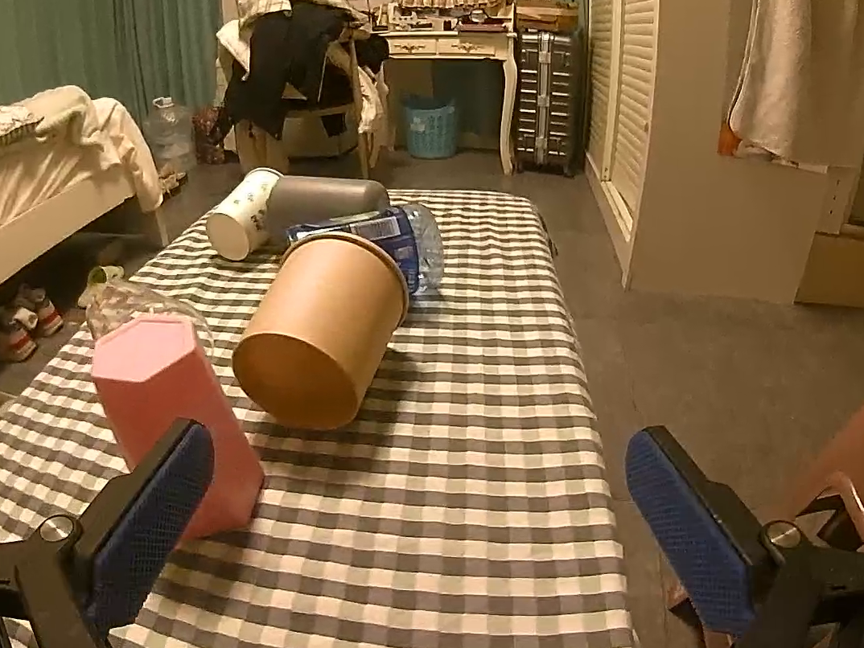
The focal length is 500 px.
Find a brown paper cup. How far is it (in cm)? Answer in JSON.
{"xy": [312, 346], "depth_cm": 23.0}
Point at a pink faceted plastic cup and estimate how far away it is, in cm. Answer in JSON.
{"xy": [151, 371], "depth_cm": 16.6}
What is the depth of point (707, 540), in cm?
6.7
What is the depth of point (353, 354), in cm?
24.6
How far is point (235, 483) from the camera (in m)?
0.204
